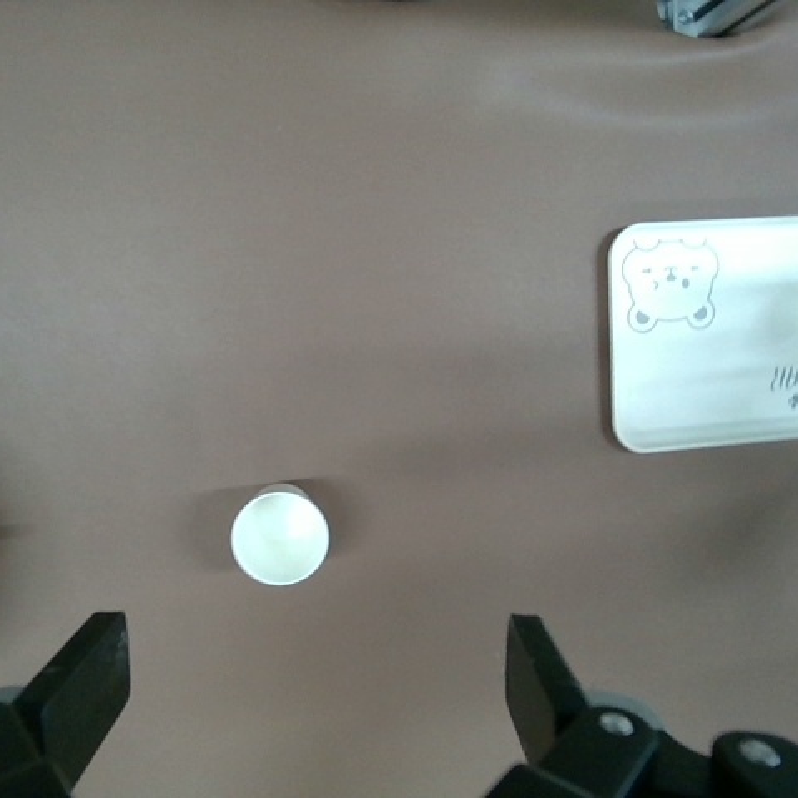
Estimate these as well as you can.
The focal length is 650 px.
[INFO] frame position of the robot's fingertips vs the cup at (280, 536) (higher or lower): lower
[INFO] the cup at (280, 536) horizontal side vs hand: left
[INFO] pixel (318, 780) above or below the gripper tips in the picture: below
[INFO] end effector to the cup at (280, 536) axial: 370 millimetres
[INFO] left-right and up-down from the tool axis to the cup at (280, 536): left 55 millimetres; down 79 millimetres
